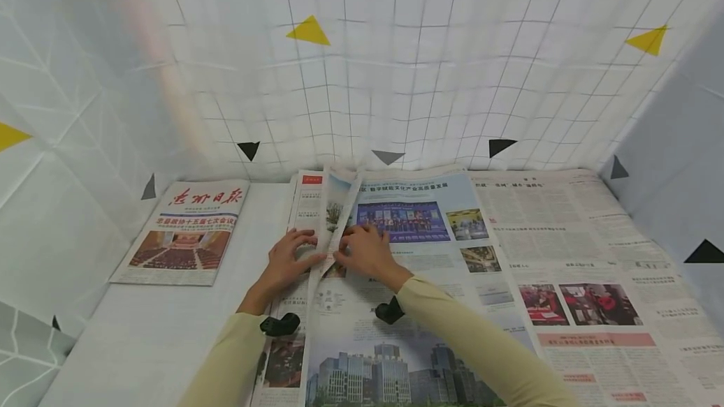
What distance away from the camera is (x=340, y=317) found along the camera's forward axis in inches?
21.33

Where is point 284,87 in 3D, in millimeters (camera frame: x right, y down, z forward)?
(-149, -244, 632)

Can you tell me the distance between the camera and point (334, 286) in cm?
58.3

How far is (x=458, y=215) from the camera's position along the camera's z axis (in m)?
0.69

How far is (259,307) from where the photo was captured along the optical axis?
1.616ft

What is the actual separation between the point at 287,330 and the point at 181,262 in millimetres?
268

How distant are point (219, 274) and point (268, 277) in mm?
135

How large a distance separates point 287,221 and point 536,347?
49.9 cm

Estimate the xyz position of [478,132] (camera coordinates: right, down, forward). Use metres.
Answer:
(0.262, -0.175, 0.738)

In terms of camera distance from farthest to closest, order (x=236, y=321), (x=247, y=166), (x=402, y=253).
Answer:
(x=247, y=166), (x=402, y=253), (x=236, y=321)

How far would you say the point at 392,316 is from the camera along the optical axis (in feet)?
1.62

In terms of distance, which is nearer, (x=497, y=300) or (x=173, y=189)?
(x=497, y=300)

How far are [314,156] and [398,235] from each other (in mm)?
299

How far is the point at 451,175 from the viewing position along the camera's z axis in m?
0.79

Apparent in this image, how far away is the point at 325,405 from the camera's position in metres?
0.45

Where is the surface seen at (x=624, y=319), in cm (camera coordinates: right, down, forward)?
(43.4, 21.2, 54.5)

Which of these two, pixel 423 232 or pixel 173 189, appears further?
pixel 173 189

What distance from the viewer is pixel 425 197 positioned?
2.421 feet

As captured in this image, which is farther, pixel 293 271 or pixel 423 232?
pixel 423 232

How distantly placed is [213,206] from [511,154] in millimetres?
687

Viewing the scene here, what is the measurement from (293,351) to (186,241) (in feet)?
1.06

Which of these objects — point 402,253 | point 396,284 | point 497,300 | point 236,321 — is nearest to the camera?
point 236,321

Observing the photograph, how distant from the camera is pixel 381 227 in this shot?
0.68 metres
